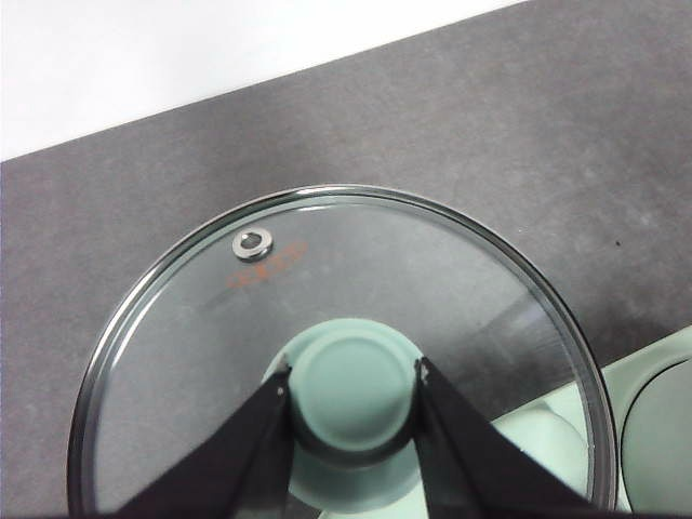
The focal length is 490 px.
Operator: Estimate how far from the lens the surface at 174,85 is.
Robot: I'd estimate 0.460 m.
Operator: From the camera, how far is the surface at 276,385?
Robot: Around 0.106 m.
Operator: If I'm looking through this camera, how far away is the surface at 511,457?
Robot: Approximately 0.078 m.
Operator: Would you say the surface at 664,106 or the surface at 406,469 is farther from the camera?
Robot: The surface at 664,106 is the more distant one.
